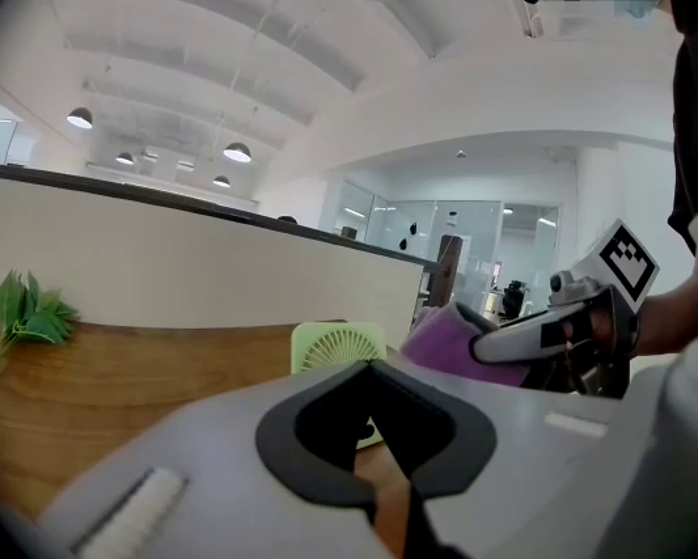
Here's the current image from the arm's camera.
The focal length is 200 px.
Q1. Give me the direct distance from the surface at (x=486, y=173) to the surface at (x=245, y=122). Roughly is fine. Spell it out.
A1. Five hundred thirteen centimetres

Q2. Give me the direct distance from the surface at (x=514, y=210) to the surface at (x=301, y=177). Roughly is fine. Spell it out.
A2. Four hundred fourteen centimetres

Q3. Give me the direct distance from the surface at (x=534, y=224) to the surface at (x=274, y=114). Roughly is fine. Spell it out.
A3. Five hundred fifty-four centimetres

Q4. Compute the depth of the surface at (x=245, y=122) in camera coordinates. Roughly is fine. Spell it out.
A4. Three hundred forty-five centimetres

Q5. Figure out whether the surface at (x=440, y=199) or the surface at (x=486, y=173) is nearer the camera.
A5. The surface at (x=486, y=173)

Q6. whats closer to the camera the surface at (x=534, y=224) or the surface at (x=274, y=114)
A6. The surface at (x=534, y=224)

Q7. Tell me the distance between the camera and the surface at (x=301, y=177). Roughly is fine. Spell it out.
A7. Three hundred seventy-eight centimetres

